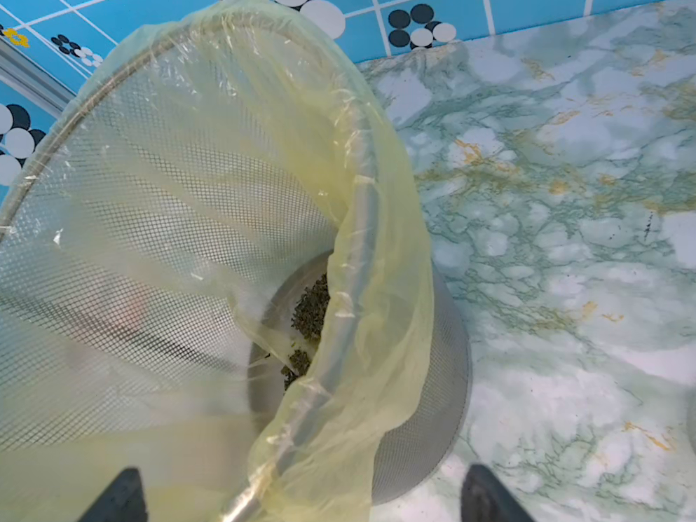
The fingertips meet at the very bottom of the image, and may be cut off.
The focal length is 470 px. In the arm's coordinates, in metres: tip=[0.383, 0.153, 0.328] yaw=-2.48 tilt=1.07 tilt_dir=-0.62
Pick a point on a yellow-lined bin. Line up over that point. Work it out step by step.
Yellow-lined bin: at (172, 55)
Going straight down, the gripper lands at: (499, 520)
Error right in the image ~ -0.104 m
Error up in the image ~ 0.224 m
Image right, in the arm's axes = (cos(yaw), sin(yaw)) = (cos(-2.48), sin(-2.48)) = (-0.789, -0.614)
Image up, in the arm's axes = (-sin(yaw), cos(yaw)) = (0.614, -0.789)
Move = error right * image right + error up * image up = -0.104 * (-0.789, -0.614) + 0.224 * (0.614, -0.789) = (0.220, -0.113) m
Goal = tip + move = (0.383, 0.153) + (0.220, -0.113) = (0.603, 0.040) m
Length of the move = sqrt(0.220**2 + (-0.113)**2) = 0.247 m
Lined up before the move (within 0.02 m)? 0.247 >= 0.02, so no
